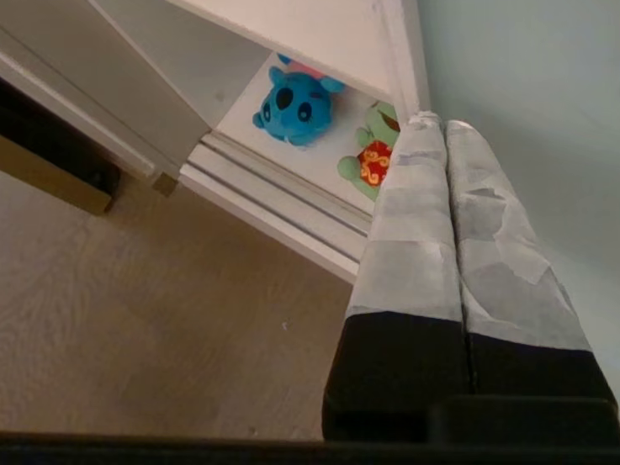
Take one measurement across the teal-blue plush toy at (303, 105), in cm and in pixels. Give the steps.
Actual span ≈ 11.3 cm
Opposite edges: (269, 93), (331, 116)
Apparent span = sqrt((331 - 269)^2 + (116 - 93)^2) = 66 px
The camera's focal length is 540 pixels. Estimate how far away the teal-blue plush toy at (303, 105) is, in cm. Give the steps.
Distance from the camera = focal length * actual span / apparent span = 540 * 11.3 / 66 = 92.5 cm
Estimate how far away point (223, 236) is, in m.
1.002
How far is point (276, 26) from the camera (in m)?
0.448
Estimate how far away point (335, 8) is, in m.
0.447
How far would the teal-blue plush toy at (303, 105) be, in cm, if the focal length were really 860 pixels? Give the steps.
Distance from the camera = focal length * actual span / apparent span = 860 * 11.3 / 66 = 147.2 cm
